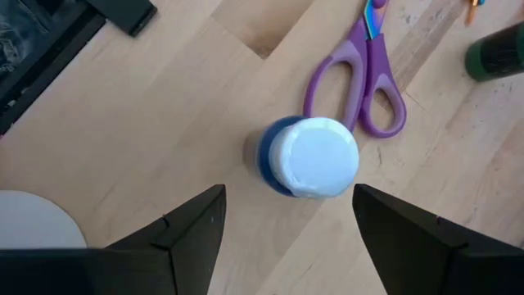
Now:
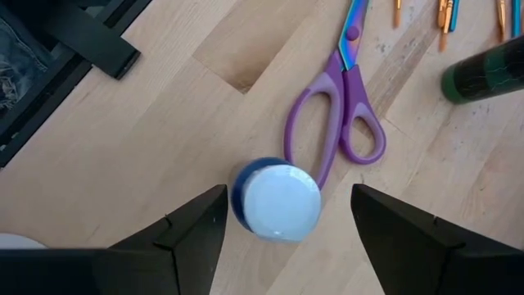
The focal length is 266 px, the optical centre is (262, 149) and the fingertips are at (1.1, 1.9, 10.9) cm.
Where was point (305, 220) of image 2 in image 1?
[342, 179]
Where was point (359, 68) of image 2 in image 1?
[383, 37]
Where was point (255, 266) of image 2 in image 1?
[268, 236]
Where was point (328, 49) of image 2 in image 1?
[353, 16]
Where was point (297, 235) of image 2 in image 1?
[331, 192]
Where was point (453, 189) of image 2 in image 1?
[468, 168]
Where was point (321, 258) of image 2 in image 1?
[334, 231]
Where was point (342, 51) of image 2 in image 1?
[367, 18]
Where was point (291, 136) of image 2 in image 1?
[311, 104]
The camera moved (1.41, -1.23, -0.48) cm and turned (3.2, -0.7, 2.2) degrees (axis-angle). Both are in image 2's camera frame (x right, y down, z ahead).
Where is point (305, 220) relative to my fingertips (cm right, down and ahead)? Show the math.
In image 1: (342, 179)
Lens distortion: small
With the camera's turn undone = (342, 179) rotated by (-3.2, 0.7, -2.2) degrees = (348, 191)
Parallax in x = 348 - 305 = 43 px
Pixels from centre = 348 - 262 = 86 px
Depth = (focal length · move right - pixels from centre · move ahead) / parallax = (266 · 1.41 - 86 · (-0.48)) / 43 = (375.06 - (-41.28)) / 43 = 416.34 / 43 = 9.7 cm
Right of the camera = (x - centre x) · depth / focal length = (305 - 262) · 9.7 / 266 = 1.6 cm
Down from the camera = (y - centre y) · depth / focal length = (220 - 149) · 9.7 / 266 = 2.6 cm
From the fingertips = (right, down, depth) - fingertips = (1.6, 2.6, 9.7) - (1.1, 1.9, 10.9) = (0.5, 0.7, -1.2) cm
If I closed now, would that point be between the fingertips? yes
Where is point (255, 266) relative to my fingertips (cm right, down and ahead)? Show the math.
In image 1: (268, 236)
Lens distortion: small
With the camera's turn undone = (268, 236) rotated by (-3.2, 0.7, -2.2) degrees = (275, 252)
Parallax in x = 275 - 255 = 20 px
Pixels from centre = 275 - 262 = 13 px
Depth = (focal length · move right - pixels from centre · move ahead) / parallax = (266 · 1.41 - 13 · (-0.48)) / 20 = (375.06 - (-6.24)) / 20 = 381.3 / 20 = 19.1 cm
Right of the camera = (x - centre x) · depth / focal length = (255 - 262) · 19.1 / 266 = -0.5 cm
Down from the camera = (y - centre y) · depth / focal length = (266 - 149) · 19.1 / 266 = 8.4 cm
From the fingertips = (right, down, depth) - fingertips = (-0.5, 8.4, 19.1) - (1.1, 1.9, 10.9) = (-1.6, 6.5, 8.2) cm
If I closed now, would that point be between the fingertips? no
